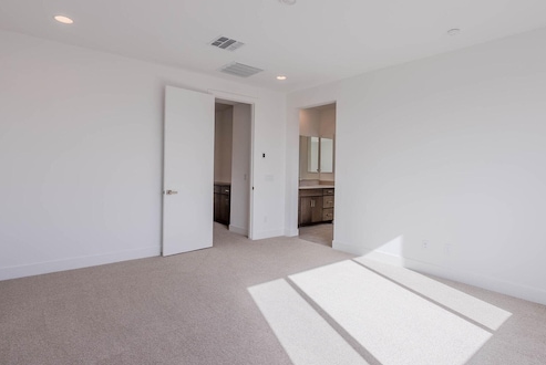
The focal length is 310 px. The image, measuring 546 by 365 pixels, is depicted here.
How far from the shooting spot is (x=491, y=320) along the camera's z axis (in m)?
2.59

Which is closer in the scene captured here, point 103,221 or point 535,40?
point 535,40

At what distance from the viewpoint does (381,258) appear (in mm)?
4259

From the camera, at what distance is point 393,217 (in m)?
4.12

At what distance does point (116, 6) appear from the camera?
274 centimetres

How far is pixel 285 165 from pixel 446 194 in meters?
2.91

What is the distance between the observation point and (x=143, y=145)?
4326 mm

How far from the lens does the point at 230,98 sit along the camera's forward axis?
513 centimetres

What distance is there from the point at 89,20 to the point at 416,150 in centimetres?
389

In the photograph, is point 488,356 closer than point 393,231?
Yes

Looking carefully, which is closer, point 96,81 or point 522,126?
point 522,126

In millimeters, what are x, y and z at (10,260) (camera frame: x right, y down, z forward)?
(-2814, 829, 3545)

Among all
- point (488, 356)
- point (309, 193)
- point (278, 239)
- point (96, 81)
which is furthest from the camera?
point (309, 193)

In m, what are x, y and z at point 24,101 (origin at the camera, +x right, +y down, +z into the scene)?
(-2.71, -0.90, 3.51)

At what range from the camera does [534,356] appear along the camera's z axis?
208cm

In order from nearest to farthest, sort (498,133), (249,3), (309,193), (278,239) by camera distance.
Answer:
(249,3), (498,133), (278,239), (309,193)

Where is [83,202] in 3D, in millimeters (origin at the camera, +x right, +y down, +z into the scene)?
(-2294, 238, 3925)

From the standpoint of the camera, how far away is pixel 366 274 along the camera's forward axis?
3704 mm

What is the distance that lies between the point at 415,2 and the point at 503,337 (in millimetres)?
2740

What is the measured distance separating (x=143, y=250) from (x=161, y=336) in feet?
7.35

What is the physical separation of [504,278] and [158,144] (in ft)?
14.7

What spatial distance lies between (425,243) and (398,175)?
36.2 inches

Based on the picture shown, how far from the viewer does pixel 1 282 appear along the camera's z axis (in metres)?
3.44
